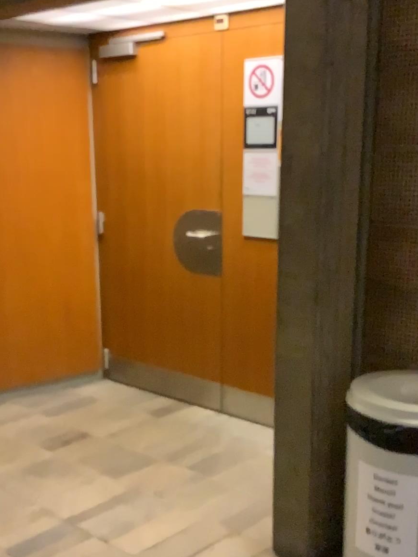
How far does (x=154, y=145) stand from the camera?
14.5 feet

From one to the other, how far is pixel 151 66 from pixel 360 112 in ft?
6.51

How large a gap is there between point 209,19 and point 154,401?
2.12m

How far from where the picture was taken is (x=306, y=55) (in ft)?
8.24

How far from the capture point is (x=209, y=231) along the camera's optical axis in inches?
167

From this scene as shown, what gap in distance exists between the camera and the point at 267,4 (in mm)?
3632

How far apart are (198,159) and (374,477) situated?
7.61 feet

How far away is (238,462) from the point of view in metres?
3.68

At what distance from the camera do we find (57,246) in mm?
4676

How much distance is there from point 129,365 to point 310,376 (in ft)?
7.53

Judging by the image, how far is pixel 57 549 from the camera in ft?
9.31

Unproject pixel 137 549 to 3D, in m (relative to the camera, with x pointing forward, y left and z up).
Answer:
(2.85, 0.27, -1.02)

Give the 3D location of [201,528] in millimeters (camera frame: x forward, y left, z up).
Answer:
(3026, 27, -988)

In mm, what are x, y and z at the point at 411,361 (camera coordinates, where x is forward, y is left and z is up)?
(2773, -716, -297)

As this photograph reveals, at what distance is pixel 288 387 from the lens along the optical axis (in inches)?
108

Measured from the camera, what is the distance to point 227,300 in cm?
422

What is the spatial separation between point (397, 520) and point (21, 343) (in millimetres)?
2881
